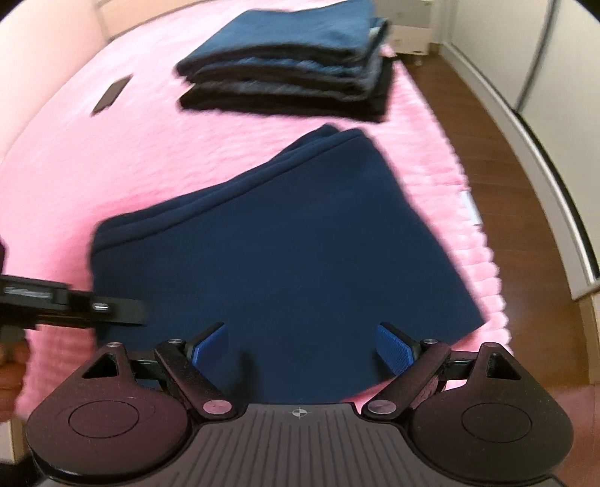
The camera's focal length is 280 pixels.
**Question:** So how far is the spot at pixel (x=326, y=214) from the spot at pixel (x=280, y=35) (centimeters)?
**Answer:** around 29.5 centimeters

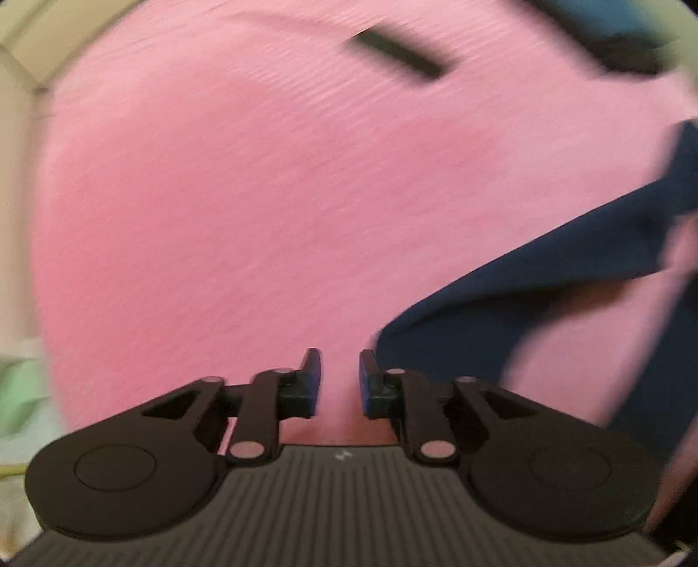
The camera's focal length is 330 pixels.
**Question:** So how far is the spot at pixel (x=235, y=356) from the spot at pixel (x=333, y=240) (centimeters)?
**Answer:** around 15.0 centimeters

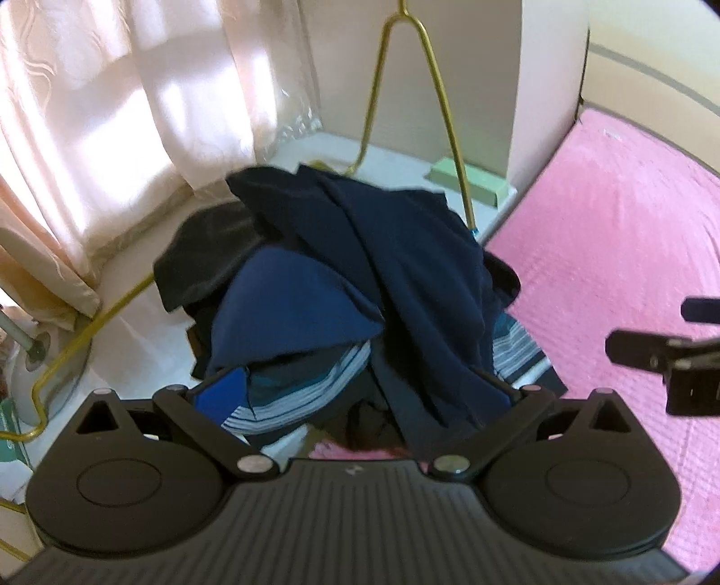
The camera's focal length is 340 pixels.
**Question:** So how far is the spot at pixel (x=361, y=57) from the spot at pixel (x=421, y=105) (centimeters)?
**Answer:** around 18.8 centimeters

